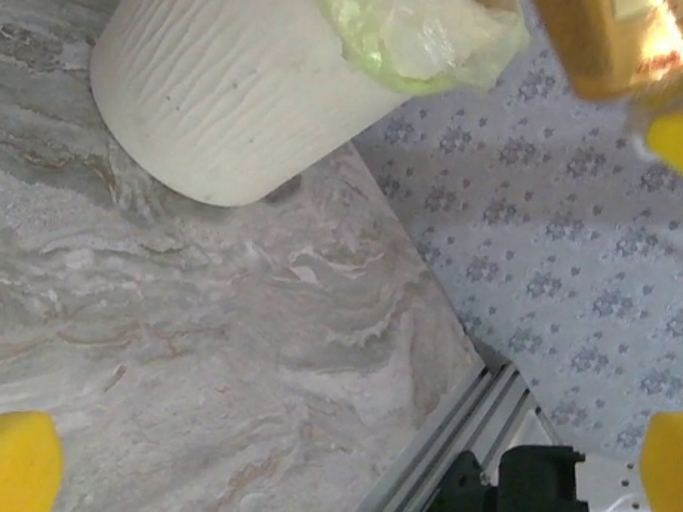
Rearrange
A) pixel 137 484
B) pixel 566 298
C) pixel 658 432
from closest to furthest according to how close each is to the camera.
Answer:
pixel 658 432
pixel 137 484
pixel 566 298

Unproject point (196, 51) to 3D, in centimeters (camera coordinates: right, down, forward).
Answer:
(-10.6, -14.9, 41.5)

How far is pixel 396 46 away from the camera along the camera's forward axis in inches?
14.59

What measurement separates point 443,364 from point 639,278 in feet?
0.882

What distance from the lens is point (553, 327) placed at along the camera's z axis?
0.797m

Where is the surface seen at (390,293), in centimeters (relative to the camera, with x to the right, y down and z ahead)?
(5.8, 4.4, 69.4)

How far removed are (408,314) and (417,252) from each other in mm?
114

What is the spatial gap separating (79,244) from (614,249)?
2.020 feet

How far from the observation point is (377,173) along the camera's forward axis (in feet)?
2.874

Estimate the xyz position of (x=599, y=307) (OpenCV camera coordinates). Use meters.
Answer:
(0.335, 0.066, 0.758)

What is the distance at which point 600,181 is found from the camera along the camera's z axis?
71.7cm

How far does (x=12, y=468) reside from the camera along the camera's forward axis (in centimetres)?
8.3

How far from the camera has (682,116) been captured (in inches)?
10.21

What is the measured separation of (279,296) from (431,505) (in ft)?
0.831

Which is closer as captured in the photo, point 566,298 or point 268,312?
point 268,312

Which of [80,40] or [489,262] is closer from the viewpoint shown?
[80,40]

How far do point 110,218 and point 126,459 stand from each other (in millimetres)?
185

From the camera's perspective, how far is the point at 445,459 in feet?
2.085

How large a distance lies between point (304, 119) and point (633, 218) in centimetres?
47.2

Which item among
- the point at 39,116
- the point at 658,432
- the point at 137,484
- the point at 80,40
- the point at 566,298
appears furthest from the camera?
the point at 566,298

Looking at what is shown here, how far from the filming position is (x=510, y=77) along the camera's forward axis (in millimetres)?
736

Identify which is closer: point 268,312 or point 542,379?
point 268,312

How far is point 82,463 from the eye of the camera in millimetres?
367
